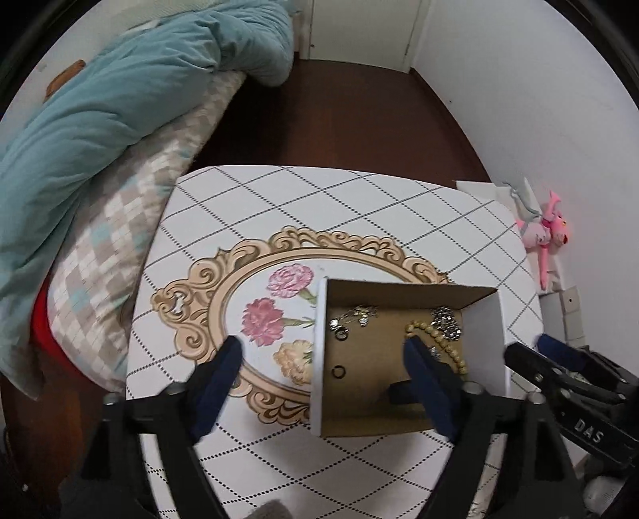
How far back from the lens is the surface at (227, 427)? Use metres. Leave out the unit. 0.19
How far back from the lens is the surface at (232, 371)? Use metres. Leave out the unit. 0.10
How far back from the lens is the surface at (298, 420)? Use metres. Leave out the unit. 0.20
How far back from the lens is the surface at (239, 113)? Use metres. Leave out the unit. 1.02
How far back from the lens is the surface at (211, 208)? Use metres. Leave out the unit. 0.28
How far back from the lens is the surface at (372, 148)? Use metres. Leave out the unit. 0.99
